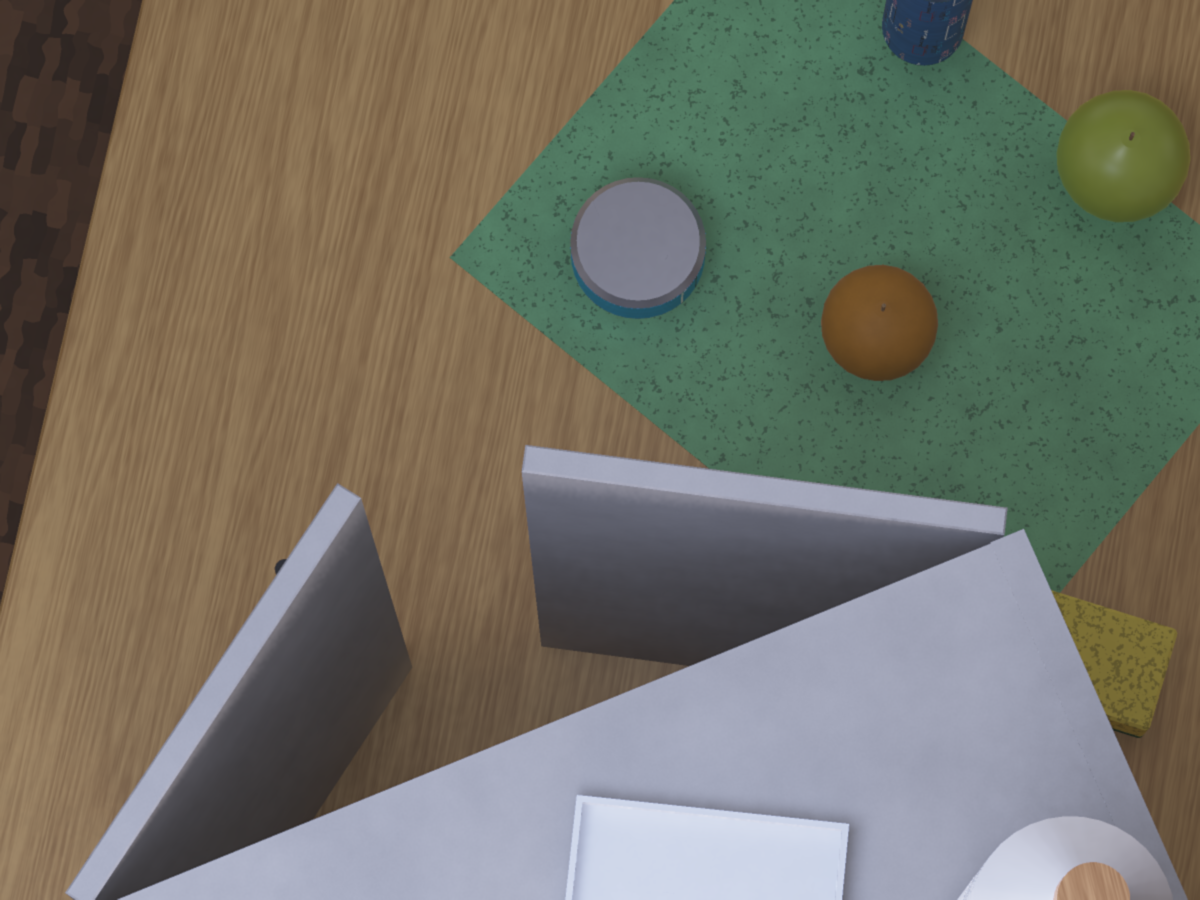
The image puts the can at pixel (638, 248) at a depth of 2.55 m.
In the real scene, the spot at pixel (1020, 422) and the can at pixel (638, 248) are separated by 0.26 m, point to point.
From the viewpoint of this photo, the spot at pixel (817, 737) is 2.00 m away.
The spot at pixel (621, 98) appears at a camera distance of 2.61 m.
Looking through the camera, the spot at pixel (1106, 679) is about 2.49 m away.
From the viewpoint of this photo, the spot at pixel (1020, 422) is 2.56 m away.
